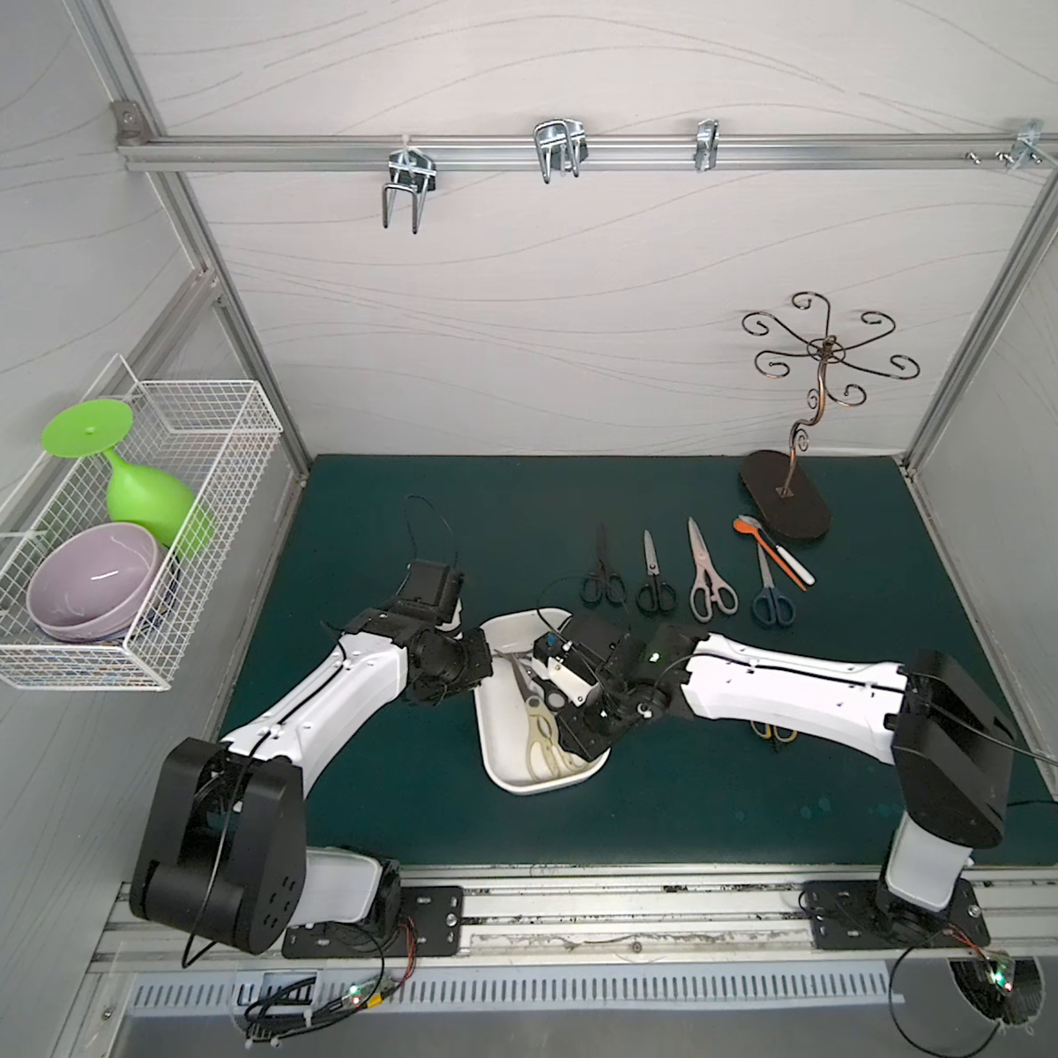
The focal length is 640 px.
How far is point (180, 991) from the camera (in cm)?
71.4
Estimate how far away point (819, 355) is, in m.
0.942
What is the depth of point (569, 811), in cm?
83.9
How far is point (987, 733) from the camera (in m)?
0.486
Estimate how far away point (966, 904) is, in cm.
76.2
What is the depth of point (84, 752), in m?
0.722
